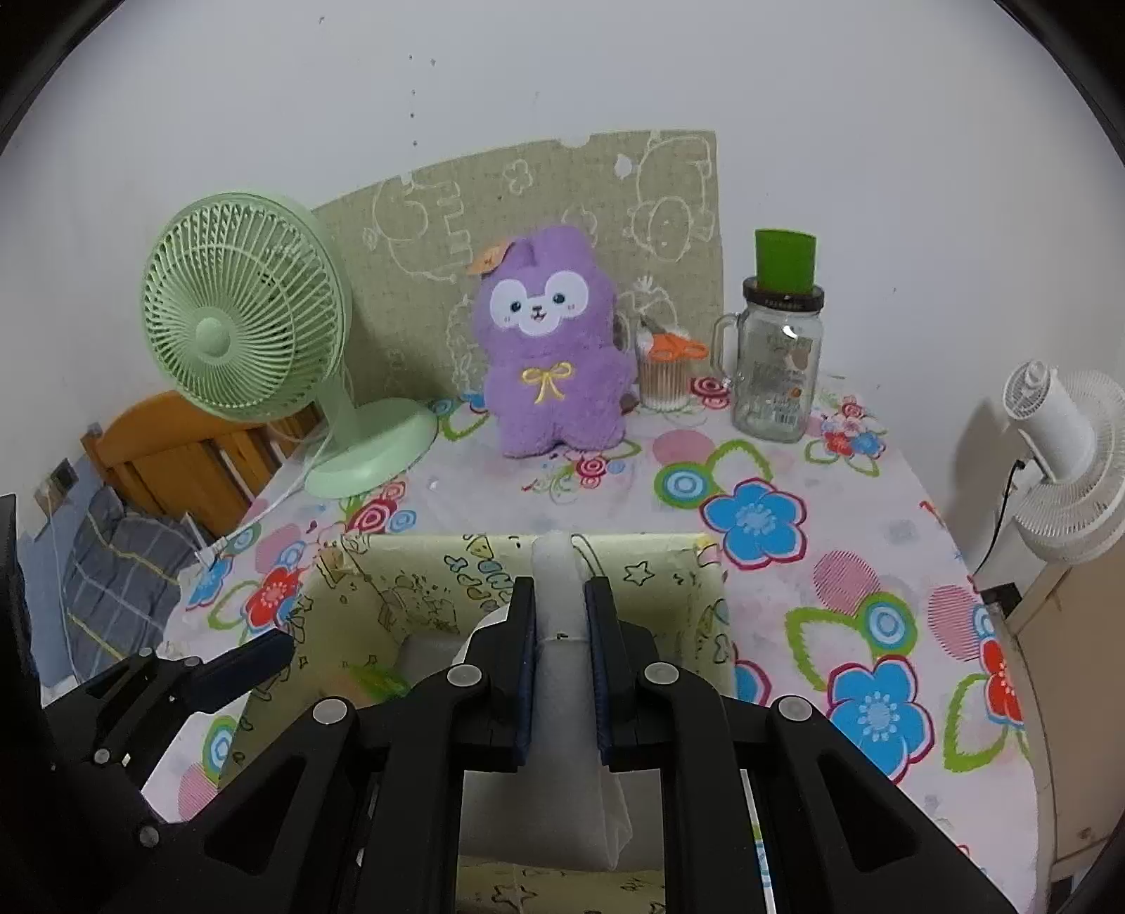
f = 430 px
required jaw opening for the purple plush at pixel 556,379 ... 116 mm.
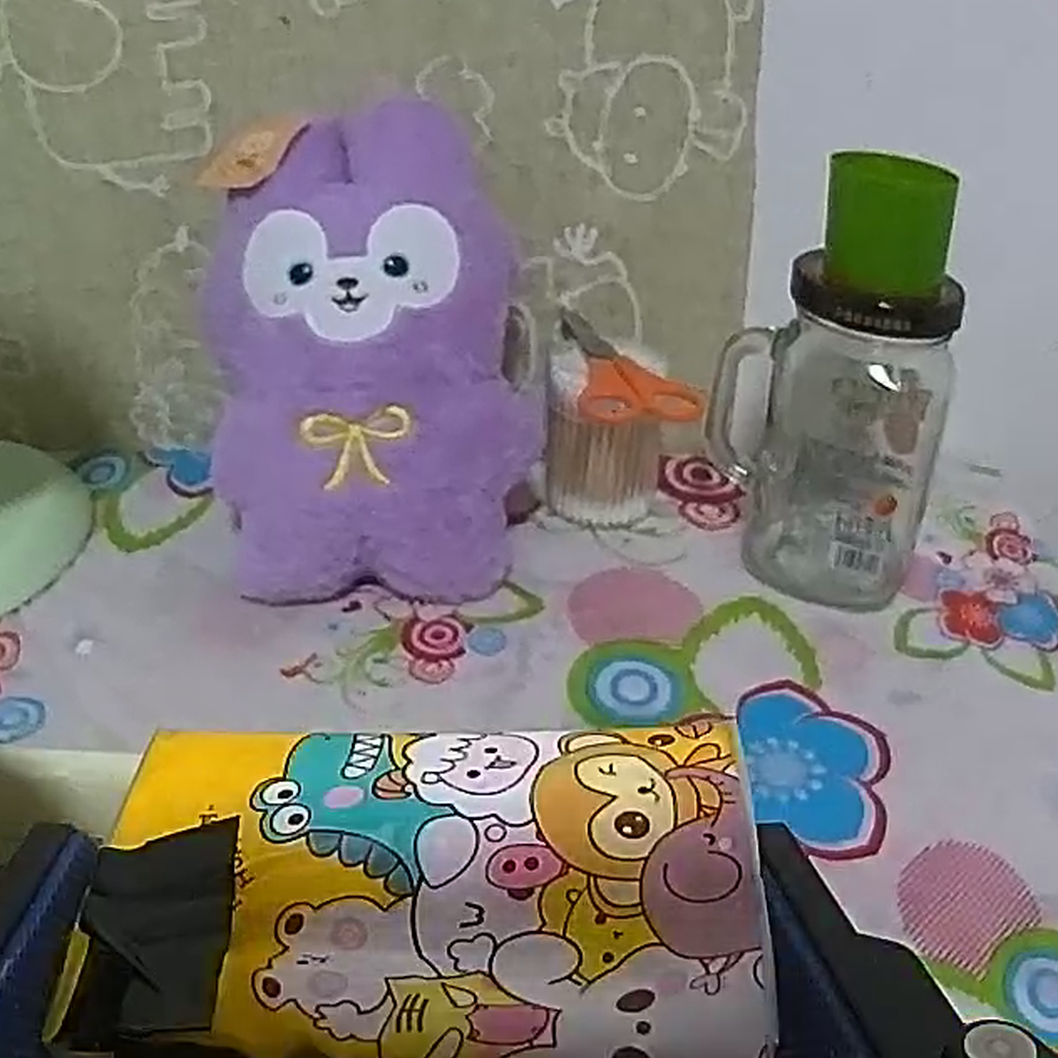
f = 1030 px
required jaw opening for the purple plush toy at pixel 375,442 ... 120 mm.
